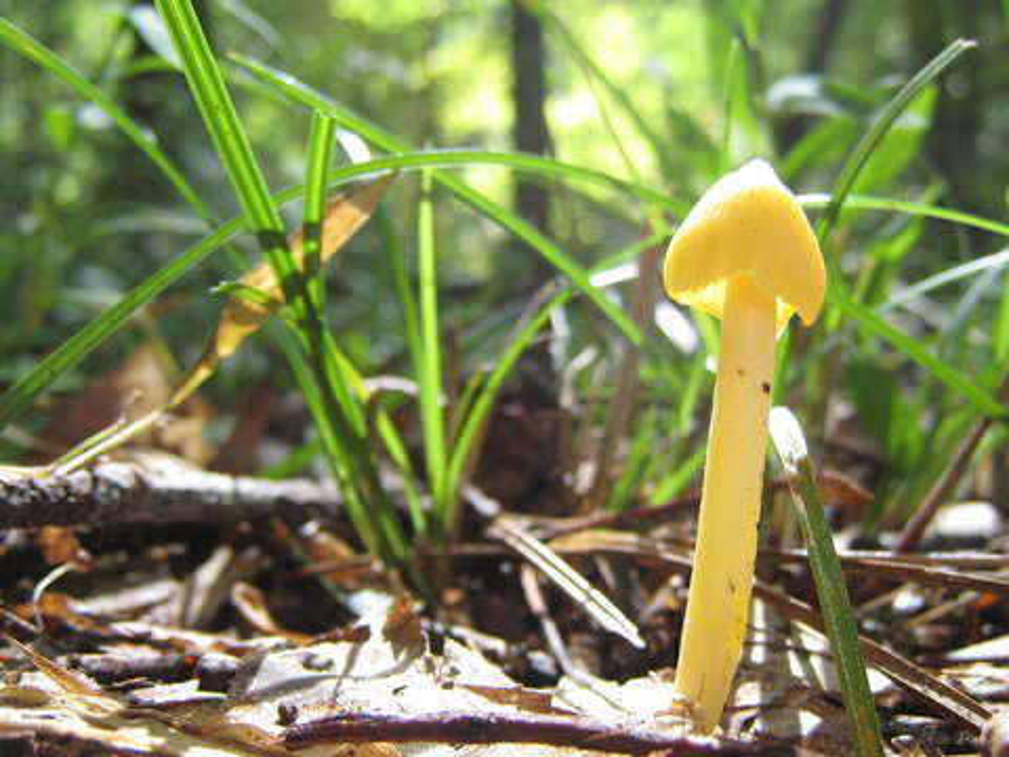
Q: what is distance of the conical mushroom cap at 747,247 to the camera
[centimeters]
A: Depth: 18.9 cm.
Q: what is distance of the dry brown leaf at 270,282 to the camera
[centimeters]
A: Depth: 25.0 cm.
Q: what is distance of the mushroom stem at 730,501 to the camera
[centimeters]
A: Depth: 19.7 cm.
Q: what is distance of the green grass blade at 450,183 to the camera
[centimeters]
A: Depth: 24.4 cm.
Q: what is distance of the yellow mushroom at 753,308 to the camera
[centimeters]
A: Depth: 19.9 cm.
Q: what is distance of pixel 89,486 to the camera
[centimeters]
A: Depth: 23.4 cm.
